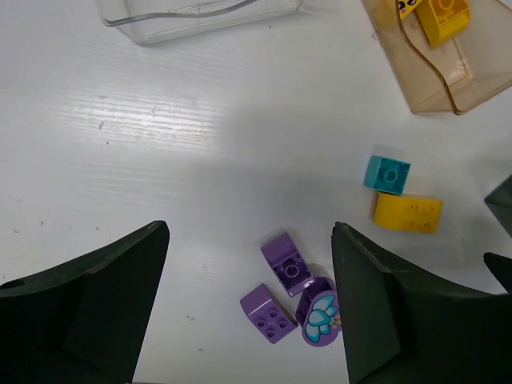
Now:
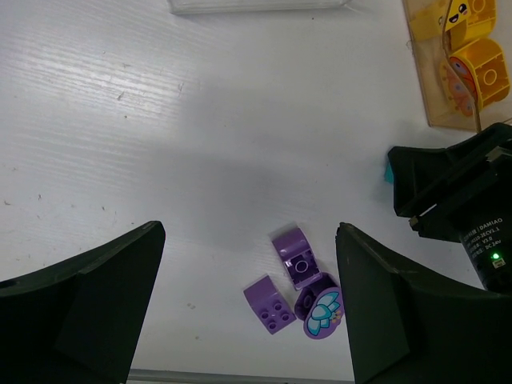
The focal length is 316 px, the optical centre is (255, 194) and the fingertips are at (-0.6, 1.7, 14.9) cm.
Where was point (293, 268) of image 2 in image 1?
[283, 273]
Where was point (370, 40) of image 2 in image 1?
[332, 38]
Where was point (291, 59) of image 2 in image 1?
[256, 68]
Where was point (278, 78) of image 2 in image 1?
[246, 87]
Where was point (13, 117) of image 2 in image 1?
[13, 155]
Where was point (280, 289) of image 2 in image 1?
[277, 296]
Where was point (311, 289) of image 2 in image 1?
[307, 294]
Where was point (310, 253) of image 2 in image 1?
[299, 257]
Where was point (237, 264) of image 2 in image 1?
[230, 273]
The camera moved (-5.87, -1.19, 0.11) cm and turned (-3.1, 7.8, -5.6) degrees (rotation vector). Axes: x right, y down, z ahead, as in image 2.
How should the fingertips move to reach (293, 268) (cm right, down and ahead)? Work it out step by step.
Match in image 1: (283, 273)
Lens distortion: small
With the camera's turn undone = (283, 273) rotated by (3.1, -7.8, 5.6) degrees = (233, 255)
Shift in x = 233 - 293 = -60 px
Pixels from centre = 233 - 255 = -22 px
Depth = (focal length * move right - pixels from centre * move ahead) / shift = (316 * (-5.87) - (-22) * 0.11) / (-60) = (-1854.92 - (-2.42)) / (-60) = -1852.5 / (-60) = 30.9 cm
Right of the camera = (x - centre x) * depth / focal length = (293 - 255) * 30.9 / 316 = 3.7 cm
Down from the camera = (y - centre y) * depth / focal length = (268 - 194) * 30.9 / 316 = 7.2 cm
From the fingertips = (right, down, depth) - fingertips = (3.7, 7.2, 30.9) - (-0.6, 1.7, 14.9) = (4.3, 5.5, 16.0) cm
Between the fingers? no
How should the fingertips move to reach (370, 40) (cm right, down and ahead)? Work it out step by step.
Match in image 1: (332, 38)
Lens distortion: small
With the camera's turn undone = (332, 38) rotated by (3.1, -7.8, 5.6) degrees = (305, 27)
Shift in x = 305 - 370 = -65 px
Pixels from centre = 305 - 255 = 50 px
Depth = (focal length * move right - pixels from centre * move ahead) / shift = (316 * (-5.87) - 50 * 0.11) / (-65) = (-1854.92 - 5.5) / (-65) = -1860.42 / (-65) = 28.6 cm
Right of the camera ≈ 10.5 cm
Down from the camera ≈ -14.2 cm
From the fingertips = (right, down, depth) - fingertips = (10.5, -14.2, 28.6) - (-0.6, 1.7, 14.9) = (11.1, -15.9, 13.7) cm
Between the fingers? no
